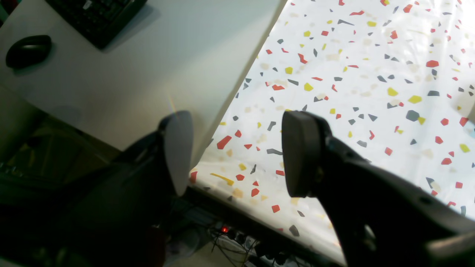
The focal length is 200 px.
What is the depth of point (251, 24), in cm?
33.2
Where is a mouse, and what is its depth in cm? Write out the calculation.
Pixel: (28, 50)
Endpoints: (24, 38), (33, 65)
Size in pixels = sqrt((33 - 24)^2 + (65 - 38)^2) = 28 px
Physical size ≈ 5.3 cm
Depth = focal length * physical size / size in pixels = 200 * 5.3 / 28 = 37.9 cm
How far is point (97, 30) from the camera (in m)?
0.364
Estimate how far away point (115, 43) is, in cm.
37.1
